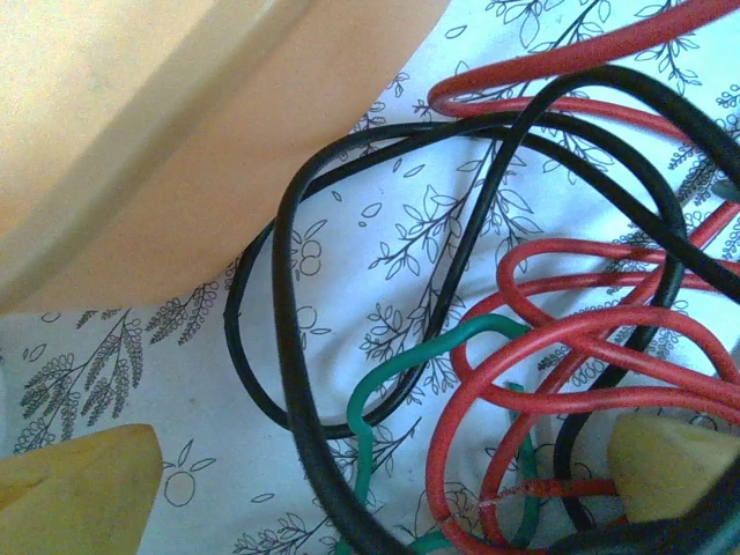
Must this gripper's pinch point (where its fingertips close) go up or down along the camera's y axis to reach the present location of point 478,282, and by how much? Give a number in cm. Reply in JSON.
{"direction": "up", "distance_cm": 3.3}

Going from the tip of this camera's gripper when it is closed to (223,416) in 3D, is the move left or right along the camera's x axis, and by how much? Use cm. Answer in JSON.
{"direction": "left", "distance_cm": 3.9}

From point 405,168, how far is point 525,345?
0.053 metres

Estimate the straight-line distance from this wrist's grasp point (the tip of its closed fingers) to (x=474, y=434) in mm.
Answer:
22

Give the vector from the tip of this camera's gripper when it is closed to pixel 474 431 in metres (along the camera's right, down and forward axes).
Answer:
(0.021, 0.000, 0.007)

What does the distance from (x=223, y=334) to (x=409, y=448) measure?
5.3cm

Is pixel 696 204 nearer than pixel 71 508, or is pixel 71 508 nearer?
pixel 71 508

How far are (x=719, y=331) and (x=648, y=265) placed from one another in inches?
0.78

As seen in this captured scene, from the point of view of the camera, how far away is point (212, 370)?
0.112 metres

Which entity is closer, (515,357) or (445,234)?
(515,357)

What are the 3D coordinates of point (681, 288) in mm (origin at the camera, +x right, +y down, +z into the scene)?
(68, 2, 98)

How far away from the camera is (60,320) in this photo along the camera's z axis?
0.392ft

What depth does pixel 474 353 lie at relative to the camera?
103 millimetres

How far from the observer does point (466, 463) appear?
0.329 ft

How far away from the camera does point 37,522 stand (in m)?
0.063

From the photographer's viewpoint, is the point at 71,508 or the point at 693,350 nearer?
the point at 71,508

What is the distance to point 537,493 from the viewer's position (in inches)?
3.80

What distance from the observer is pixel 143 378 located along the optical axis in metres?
0.114

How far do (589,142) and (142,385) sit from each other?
0.407 feet

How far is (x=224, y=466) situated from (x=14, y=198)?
9.1cm

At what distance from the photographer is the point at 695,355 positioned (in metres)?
0.096

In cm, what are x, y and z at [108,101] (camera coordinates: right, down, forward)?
(-7.2, -4.8, 12.1)

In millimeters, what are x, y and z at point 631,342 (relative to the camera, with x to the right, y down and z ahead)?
(52, 13, 91)

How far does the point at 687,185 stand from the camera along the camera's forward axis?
3.94 inches
